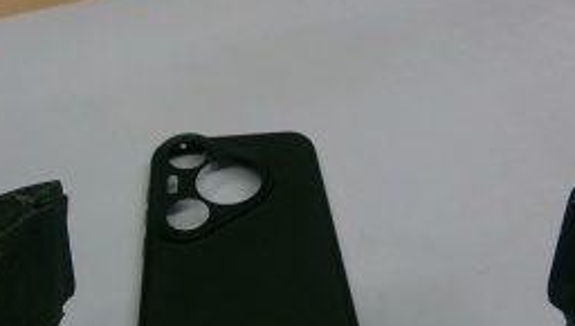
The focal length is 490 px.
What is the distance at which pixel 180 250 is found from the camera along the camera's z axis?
18.9cm

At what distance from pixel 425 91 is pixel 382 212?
9.8cm

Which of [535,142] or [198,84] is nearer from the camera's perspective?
[535,142]

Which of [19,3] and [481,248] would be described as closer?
[481,248]

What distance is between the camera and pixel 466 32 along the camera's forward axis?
333 millimetres

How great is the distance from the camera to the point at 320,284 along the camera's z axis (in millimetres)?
181

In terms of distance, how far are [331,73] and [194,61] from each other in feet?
0.275

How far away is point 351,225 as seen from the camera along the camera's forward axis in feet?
0.700

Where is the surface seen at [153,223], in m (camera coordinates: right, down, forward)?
(-0.055, 0.025, 0.198)

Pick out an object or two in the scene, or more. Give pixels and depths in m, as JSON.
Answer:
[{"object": "black phone case", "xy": [243, 297], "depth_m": 0.175}]

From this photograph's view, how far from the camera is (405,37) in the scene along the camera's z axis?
32.7 cm

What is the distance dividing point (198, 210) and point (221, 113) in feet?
0.239

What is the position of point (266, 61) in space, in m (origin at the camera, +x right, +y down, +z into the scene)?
(-0.014, -0.062, 0.303)

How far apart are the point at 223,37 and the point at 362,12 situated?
0.101 meters

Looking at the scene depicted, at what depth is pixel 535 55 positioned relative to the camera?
1.035ft

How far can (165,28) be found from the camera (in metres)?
0.329

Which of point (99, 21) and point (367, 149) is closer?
point (367, 149)

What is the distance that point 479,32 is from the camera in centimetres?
33.3
